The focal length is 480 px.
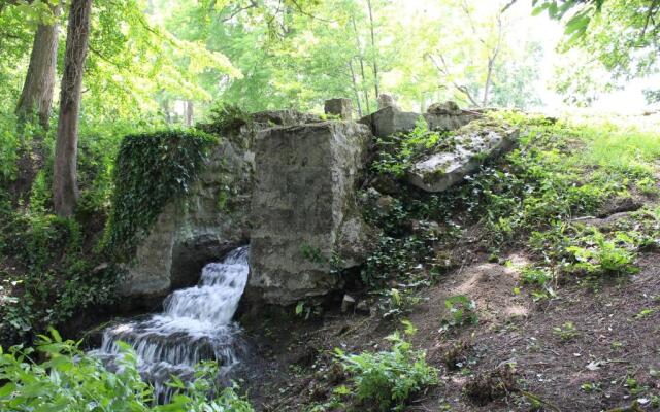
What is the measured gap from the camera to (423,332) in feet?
16.2

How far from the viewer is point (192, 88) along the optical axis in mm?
11680

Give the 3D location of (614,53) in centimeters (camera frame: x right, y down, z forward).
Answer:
(567, -306, 955)

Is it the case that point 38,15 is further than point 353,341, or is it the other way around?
point 353,341

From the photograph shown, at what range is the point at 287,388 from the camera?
16.9ft

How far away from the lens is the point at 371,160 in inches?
321

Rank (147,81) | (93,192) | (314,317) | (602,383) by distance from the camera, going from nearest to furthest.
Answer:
(602,383)
(314,317)
(93,192)
(147,81)

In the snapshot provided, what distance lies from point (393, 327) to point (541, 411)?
91.2 inches

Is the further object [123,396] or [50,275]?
[50,275]

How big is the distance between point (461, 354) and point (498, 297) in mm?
1125

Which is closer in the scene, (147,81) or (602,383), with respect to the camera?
(602,383)

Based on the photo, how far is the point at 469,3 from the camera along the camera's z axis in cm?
1762

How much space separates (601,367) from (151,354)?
504 cm

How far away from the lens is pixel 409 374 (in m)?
3.89

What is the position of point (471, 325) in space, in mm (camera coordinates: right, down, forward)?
(1396, 1183, 4711)

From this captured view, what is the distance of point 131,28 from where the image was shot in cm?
1025

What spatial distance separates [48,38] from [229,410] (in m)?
11.5

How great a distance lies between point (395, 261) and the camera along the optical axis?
646 centimetres

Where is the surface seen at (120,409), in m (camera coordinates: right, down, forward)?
(-0.75, 0.72, 1.70)

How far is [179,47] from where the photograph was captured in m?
10.7

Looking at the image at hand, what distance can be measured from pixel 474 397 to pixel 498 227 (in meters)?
3.18

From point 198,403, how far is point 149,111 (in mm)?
11301

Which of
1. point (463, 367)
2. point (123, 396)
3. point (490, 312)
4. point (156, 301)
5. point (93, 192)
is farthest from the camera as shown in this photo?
point (93, 192)
